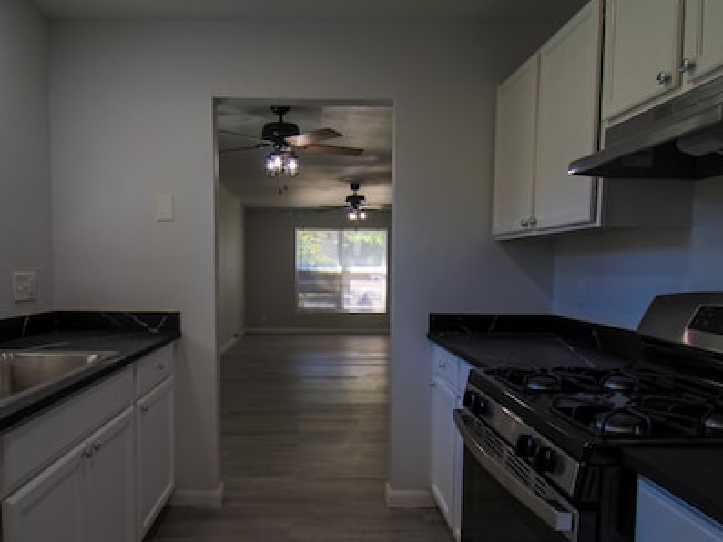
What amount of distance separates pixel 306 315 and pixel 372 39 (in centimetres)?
748

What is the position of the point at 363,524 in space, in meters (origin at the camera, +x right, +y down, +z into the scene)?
(0.00, 1.24, 2.32)

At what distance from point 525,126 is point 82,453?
7.06 ft

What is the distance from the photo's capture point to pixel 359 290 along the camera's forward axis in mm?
9961

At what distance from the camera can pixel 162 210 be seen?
2.44 meters

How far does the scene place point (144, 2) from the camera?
229cm

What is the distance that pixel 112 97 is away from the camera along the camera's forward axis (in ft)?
7.93

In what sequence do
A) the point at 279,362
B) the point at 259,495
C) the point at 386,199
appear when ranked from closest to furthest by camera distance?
the point at 259,495, the point at 279,362, the point at 386,199

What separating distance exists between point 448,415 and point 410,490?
59cm

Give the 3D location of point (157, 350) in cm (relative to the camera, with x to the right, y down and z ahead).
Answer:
(-93, 36, 211)

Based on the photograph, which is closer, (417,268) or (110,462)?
(110,462)

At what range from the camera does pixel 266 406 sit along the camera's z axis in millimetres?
4227

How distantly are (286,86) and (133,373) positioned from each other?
1578mm

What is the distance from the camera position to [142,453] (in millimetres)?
1915

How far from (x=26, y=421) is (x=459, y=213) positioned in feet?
6.94

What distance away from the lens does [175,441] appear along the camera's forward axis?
2.42 metres

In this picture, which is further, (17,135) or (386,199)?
(386,199)

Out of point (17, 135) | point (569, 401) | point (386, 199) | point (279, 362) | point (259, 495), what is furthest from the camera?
point (386, 199)

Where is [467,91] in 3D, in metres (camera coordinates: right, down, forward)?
(0.51, -0.90, 2.62)

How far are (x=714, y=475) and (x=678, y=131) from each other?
0.79m

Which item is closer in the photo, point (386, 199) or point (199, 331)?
point (199, 331)

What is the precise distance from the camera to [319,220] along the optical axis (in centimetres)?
961

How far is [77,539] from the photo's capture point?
1.34 meters
